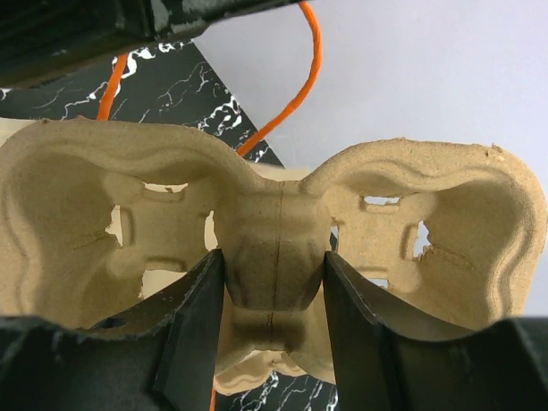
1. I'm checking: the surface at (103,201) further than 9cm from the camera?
Yes.
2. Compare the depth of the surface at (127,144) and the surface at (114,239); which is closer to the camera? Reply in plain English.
The surface at (127,144), by the look of it.
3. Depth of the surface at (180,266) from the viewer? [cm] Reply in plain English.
Its depth is about 17.4cm.
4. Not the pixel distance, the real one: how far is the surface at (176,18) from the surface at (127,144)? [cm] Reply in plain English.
The distance is about 7.0cm.
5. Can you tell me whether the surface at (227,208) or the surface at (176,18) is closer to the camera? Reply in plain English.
The surface at (176,18) is the nearer one.
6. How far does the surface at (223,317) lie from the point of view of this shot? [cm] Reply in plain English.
It's about 14.3cm away.
